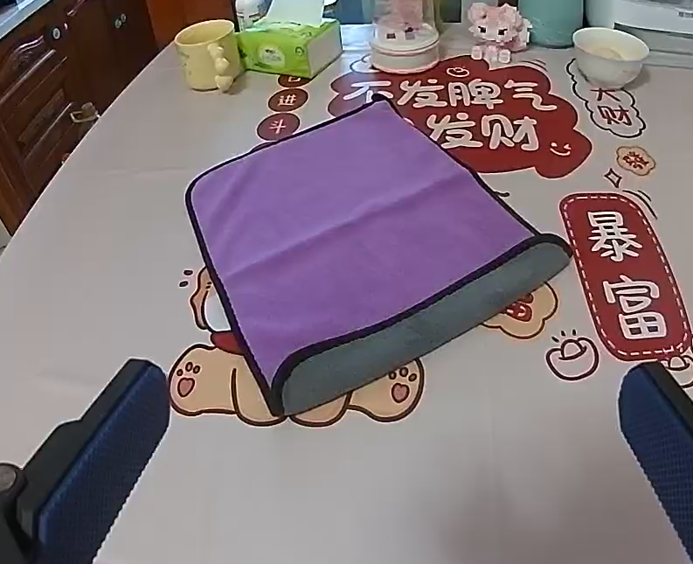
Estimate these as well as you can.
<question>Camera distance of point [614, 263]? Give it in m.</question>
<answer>0.464</answer>
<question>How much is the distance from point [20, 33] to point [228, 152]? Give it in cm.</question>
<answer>124.4</answer>
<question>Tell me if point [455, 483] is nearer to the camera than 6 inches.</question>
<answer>no</answer>
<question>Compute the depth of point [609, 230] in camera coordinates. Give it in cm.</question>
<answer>49.1</answer>
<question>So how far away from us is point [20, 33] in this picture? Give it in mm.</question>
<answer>1313</answer>
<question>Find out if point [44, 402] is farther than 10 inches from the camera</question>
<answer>yes</answer>
